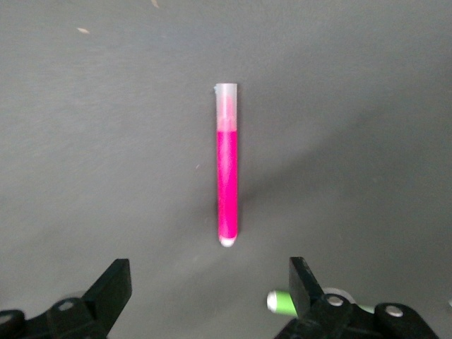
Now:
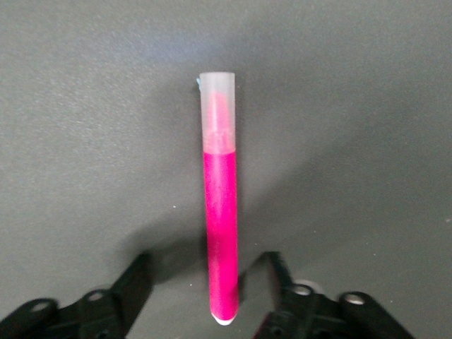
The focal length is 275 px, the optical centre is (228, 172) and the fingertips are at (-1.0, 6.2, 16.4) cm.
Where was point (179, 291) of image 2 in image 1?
[196, 224]
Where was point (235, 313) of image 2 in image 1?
[235, 236]
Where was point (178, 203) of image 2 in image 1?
[199, 164]
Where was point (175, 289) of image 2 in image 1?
[195, 223]
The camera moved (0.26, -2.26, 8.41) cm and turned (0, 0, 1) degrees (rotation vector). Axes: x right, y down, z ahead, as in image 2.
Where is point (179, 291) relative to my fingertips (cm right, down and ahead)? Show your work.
Same point in image 1: (196, 224)
Lens distortion: small
Corrected for the turn = (196, 224) rotated by (0, 0, -1) degrees = (197, 225)
Disparity in y = 225 - 291 = -66 px
Pixels from centre = 225 - 172 = 53 px
Depth = (focal length · move down - pixels from centre · move ahead) / disparity = (275 · (-2.26) - 53 · 8.41) / (-66) = (-621.5 - 445.73) / (-66) = -1067.23 / (-66) = 16.2 cm
Right of the camera = (x - centre x) · depth / focal length = (179 - 228) · 16.2 / 275 = -2.9 cm
Down from the camera = (y - centre y) · depth / focal length = (291 - 172) · 16.2 / 275 = 7.0 cm
Offset = (right, down, depth) - fingertips = (-2.9, 7.0, 16.2) - (-1.0, 6.2, 16.4) = (-1.9, 0.8, -0.2) cm
Is that point where the fingertips would close? yes
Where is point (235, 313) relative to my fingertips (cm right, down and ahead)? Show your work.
Same point in image 1: (235, 236)
Lens distortion: small
Corrected for the turn = (235, 236) rotated by (0, 0, -1) degrees = (236, 236)
Disparity in y = 236 - 313 = -77 px
Pixels from centre = 236 - 172 = 64 px
Depth = (focal length · move down - pixels from centre · move ahead) / disparity = (275 · (-2.26) - 64 · 8.41) / (-77) = (-621.5 - 538.24) / (-77) = -1159.74 / (-77) = 15.1 cm
Right of the camera = (x - centre x) · depth / focal length = (235 - 228) · 15.1 / 275 = 0.4 cm
Down from the camera = (y - centre y) · depth / focal length = (313 - 172) · 15.1 / 275 = 7.7 cm
Offset = (right, down, depth) - fingertips = (0.4, 7.7, 15.1) - (-1.0, 6.2, 16.4) = (1.4, 1.5, -1.3) cm
Is that point where the fingertips would close? maybe
